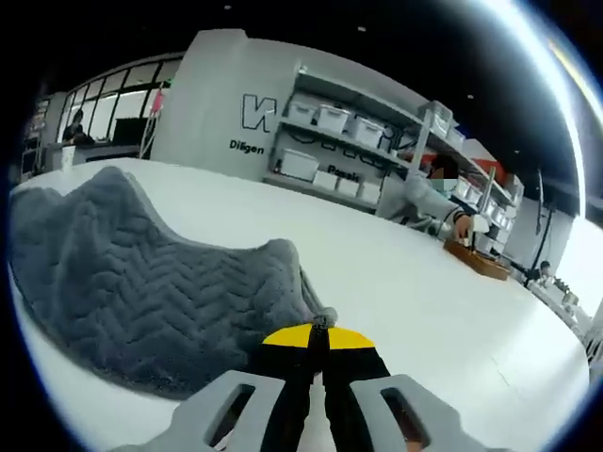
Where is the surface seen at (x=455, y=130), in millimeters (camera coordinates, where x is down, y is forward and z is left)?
(-1386, 1855, -1895)

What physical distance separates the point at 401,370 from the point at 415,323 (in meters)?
0.082

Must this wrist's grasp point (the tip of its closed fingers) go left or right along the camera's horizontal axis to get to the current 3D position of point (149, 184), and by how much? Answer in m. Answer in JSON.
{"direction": "left", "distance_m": 0.412}

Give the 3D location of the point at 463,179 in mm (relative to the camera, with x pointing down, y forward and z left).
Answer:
(-763, 2077, -2063)

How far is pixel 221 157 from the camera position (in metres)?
2.202

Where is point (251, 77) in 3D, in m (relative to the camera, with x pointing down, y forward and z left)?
(-2.003, 1.860, 0.774)

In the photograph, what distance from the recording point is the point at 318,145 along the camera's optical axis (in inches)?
91.17

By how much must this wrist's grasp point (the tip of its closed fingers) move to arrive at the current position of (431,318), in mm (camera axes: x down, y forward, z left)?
(51, 77, -141)

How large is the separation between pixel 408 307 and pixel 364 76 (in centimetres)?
293.9

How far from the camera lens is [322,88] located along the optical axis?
1.770 m

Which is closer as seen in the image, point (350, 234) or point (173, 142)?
point (350, 234)

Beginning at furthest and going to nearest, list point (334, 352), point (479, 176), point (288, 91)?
point (479, 176) > point (288, 91) > point (334, 352)

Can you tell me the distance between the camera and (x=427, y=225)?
112.2 centimetres

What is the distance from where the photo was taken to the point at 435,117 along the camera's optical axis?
68.84 inches

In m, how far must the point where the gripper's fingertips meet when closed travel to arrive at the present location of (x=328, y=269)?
0.131

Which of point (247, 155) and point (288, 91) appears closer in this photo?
point (288, 91)

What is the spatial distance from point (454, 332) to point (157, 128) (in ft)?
10.246

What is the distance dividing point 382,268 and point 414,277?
2.77 inches

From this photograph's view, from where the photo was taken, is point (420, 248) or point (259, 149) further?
point (259, 149)

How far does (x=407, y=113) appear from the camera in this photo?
5.526 feet

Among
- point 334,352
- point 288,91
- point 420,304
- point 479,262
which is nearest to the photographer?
point 334,352

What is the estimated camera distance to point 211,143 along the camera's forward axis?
210.3cm

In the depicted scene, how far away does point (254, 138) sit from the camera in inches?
86.29

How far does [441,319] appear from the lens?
8.11 inches

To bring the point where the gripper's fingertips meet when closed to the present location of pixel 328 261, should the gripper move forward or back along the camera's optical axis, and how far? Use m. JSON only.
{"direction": "forward", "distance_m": 0.154}

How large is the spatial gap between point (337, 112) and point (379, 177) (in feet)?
3.997

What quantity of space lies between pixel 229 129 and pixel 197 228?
7.949 feet
